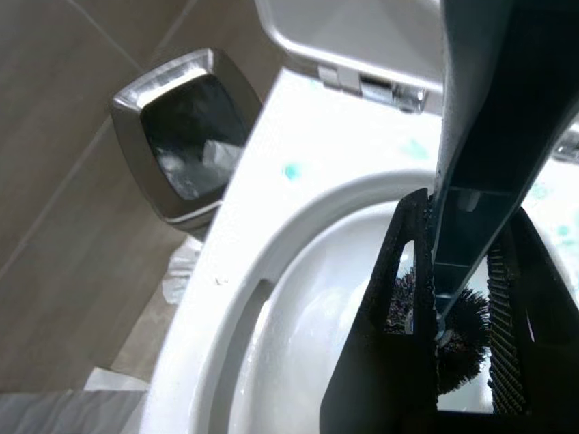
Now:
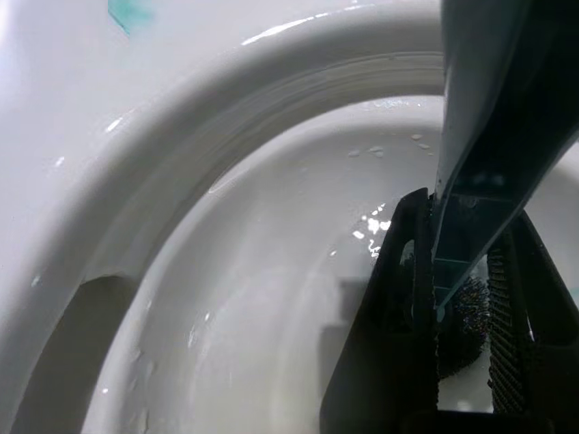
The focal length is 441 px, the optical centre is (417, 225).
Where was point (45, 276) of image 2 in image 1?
[251, 272]
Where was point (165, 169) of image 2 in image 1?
[296, 233]
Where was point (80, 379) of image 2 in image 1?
[249, 326]
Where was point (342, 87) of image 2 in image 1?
[373, 198]
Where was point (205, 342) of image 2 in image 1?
[298, 324]
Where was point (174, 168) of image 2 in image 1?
[299, 232]
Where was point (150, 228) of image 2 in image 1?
[285, 259]
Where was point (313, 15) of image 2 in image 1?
[361, 172]
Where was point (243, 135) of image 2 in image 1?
[328, 219]
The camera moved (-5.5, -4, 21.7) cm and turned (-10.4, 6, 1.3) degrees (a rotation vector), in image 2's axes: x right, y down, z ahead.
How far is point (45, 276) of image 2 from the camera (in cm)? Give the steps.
In image 1: (251, 272)
Lens distortion: too large to triangulate
Depth ≈ 14.8 cm
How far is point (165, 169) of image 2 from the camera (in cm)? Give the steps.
In image 1: (296, 233)
Lens distortion: small
With the camera's turn undone = (296, 233) rotated by (10.4, -6, -1.3) degrees = (242, 155)
Disparity in x = 242 - 165 = 77 px
Pixels from centre = 242 - 417 = -175 px
Depth = (focal length * move right - pixels from centre * move ahead) / disparity = (441 * (-5.5) - (-175) * 21.7) / 77 = (-2425.5 - (-3797.5)) / 77 = 1372 / 77 = 17.8 cm
